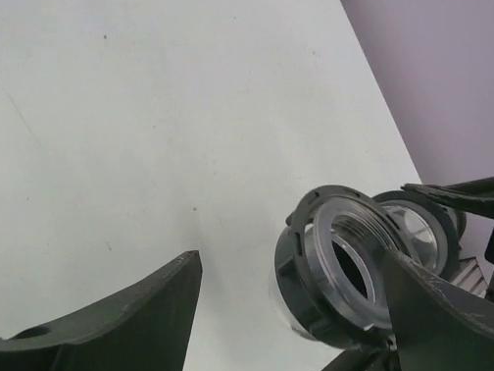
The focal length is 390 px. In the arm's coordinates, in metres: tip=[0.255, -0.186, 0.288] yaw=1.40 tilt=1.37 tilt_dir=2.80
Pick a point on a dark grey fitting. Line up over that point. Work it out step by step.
Dark grey fitting: pixel (334, 278)
Going straight down, the gripper lands at: (103, 327)
Offset right in the image ~ 0.023 m
Offset up in the image ~ -0.007 m, after correcting for the viewing angle (in raw pixels, the point is above the landing spot)
Image right, in the arm's axes = (cos(yaw), sin(yaw)) = (cos(1.40), sin(1.40)) = (0.170, 0.985)
Image up, in the arm's axes = (-sin(yaw), cos(yaw)) = (-0.985, 0.170)
Move = offset right * image right + offset up * image up = 0.023 * (0.170, 0.985) + (-0.007) * (-0.985, 0.170) = (0.011, 0.021) m
New position = tip + move = (0.255, -0.186) + (0.011, 0.021) = (0.266, -0.165) m
Length of the move = sqrt(0.011**2 + 0.021**2) = 0.024 m
Lined up already (within 0.02 m)? 0.024 >= 0.02, so no
